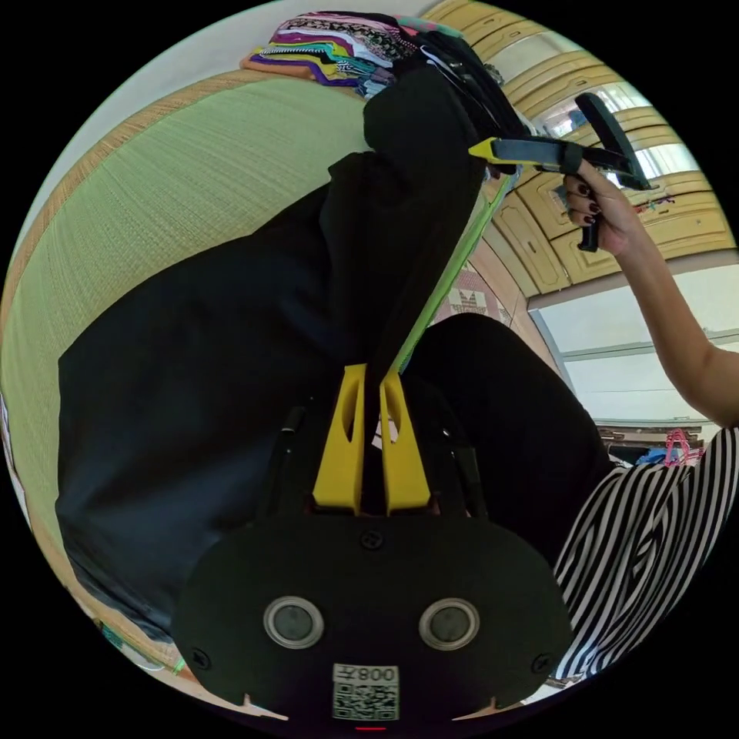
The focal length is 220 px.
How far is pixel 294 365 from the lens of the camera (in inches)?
7.91

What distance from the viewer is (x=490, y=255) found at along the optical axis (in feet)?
4.844

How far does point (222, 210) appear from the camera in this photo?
0.178 metres

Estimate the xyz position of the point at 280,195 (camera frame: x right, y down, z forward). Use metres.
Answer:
(-0.121, -0.237, 0.206)

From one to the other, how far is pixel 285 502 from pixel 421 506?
4.4 centimetres

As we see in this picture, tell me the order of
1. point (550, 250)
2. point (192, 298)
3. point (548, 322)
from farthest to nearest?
point (548, 322)
point (550, 250)
point (192, 298)

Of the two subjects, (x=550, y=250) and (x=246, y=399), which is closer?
(x=246, y=399)

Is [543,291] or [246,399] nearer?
[246,399]

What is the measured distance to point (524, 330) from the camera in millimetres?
1724

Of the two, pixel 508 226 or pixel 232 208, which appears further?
pixel 508 226

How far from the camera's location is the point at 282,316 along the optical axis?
0.665 feet

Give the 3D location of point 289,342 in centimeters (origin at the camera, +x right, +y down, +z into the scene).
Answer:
(-8.4, -3.5, 20.4)

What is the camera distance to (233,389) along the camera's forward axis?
0.176 meters

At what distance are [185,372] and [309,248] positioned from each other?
0.187 m

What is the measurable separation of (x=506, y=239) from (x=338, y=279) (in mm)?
1818

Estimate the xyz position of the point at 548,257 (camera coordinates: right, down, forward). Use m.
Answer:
(1.323, -0.907, 1.157)

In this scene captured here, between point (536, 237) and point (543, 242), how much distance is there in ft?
0.204

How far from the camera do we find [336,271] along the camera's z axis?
0.222 metres

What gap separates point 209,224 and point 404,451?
310 mm

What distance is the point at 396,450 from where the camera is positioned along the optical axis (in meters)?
0.078

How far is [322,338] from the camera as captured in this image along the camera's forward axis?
8.62 inches

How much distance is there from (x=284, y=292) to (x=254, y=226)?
0.103m

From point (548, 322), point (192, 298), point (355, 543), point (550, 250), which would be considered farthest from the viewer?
point (548, 322)
